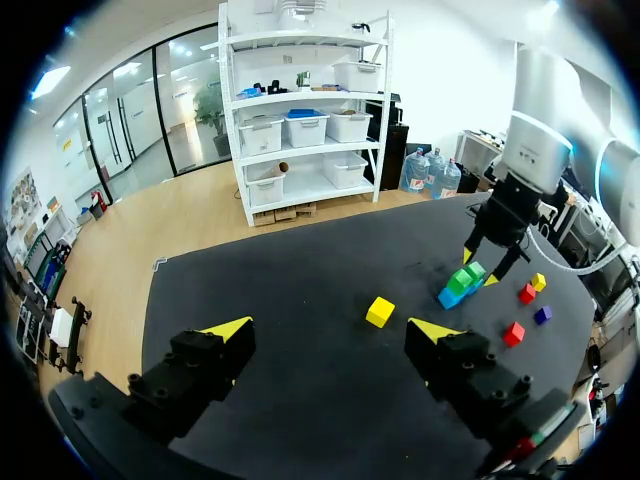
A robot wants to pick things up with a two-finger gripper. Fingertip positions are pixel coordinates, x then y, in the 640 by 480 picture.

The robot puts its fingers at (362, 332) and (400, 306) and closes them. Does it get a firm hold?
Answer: Yes

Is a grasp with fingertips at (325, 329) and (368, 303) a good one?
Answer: No

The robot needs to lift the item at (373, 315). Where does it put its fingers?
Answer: [[364, 307], [393, 323]]

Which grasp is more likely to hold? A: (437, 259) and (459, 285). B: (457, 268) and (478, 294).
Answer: B

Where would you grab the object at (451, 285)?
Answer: [[456, 265], [478, 297]]

